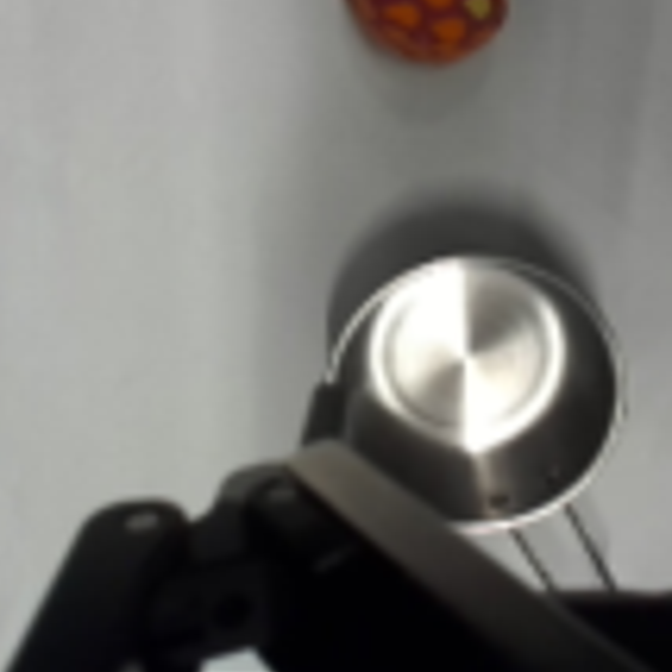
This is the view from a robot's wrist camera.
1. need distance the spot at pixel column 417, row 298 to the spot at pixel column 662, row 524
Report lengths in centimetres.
18.1 centimetres
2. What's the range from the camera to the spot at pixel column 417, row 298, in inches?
14.5 inches
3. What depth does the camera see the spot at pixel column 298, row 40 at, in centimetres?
33.6 centimetres
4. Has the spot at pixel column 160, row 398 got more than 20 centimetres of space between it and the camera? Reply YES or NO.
YES
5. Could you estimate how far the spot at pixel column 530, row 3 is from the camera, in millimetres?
321 millimetres
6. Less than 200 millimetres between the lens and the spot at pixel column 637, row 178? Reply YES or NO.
NO
